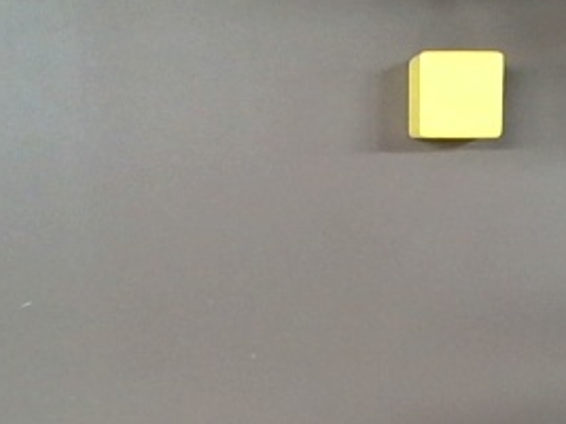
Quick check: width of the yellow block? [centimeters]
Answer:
5 cm.
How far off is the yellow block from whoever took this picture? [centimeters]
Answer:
48 cm.
